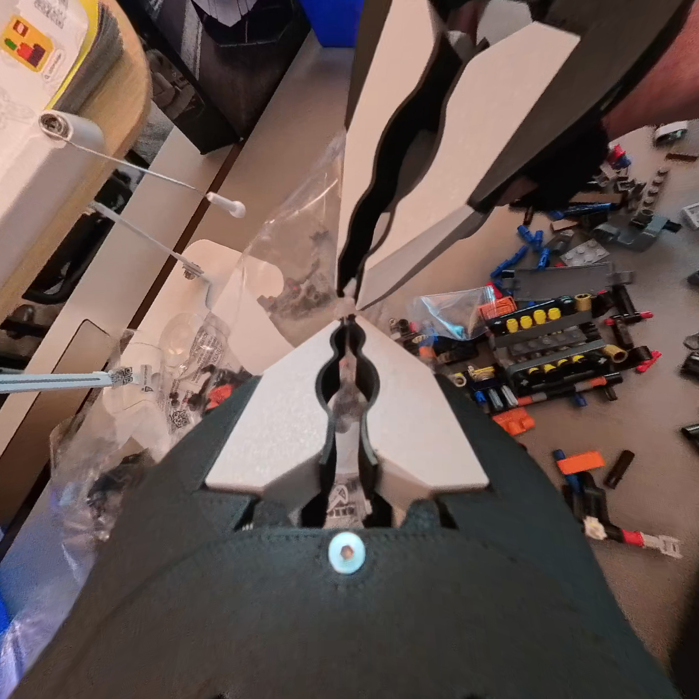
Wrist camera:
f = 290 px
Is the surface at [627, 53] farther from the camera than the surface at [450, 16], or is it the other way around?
the surface at [450, 16]
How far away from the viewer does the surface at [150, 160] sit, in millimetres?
around 1854mm
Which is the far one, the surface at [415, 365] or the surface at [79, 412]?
the surface at [79, 412]
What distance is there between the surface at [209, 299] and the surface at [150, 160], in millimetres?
around 2205mm
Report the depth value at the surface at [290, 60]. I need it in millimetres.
around 394mm
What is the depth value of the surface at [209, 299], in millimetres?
around 324mm
